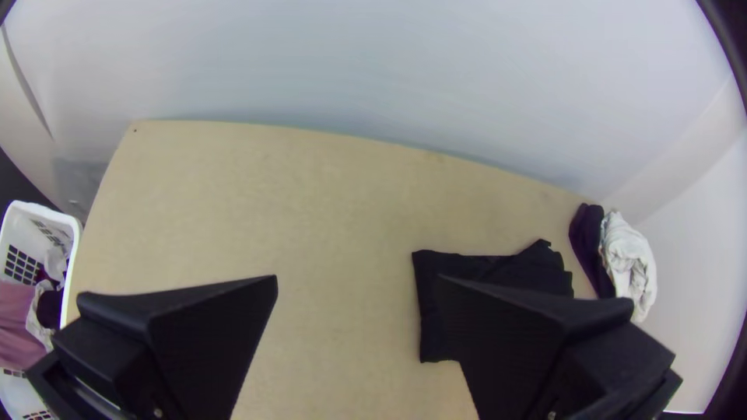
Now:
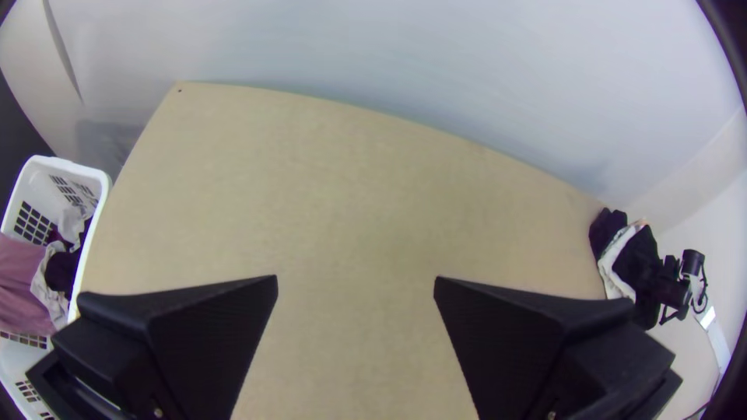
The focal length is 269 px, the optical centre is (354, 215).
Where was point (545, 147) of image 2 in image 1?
[513, 145]
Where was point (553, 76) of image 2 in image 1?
[513, 70]
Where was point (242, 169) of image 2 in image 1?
[193, 207]
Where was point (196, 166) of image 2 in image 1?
[152, 207]
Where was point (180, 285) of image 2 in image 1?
hidden
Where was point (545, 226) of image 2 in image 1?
[515, 231]
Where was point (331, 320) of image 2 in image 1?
[283, 349]
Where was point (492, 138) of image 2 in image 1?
[453, 143]
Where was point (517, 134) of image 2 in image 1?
[480, 136]
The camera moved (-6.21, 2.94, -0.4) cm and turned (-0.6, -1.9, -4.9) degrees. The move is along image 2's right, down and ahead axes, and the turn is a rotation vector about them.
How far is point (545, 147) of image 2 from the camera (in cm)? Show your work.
In image 1: (513, 145)
Lens distortion: too large to triangulate
Depth by eye ~ 49.7 cm
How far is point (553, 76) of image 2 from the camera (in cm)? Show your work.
In image 1: (513, 70)
Lens distortion: too large to triangulate
Depth by eye ~ 33.3 cm
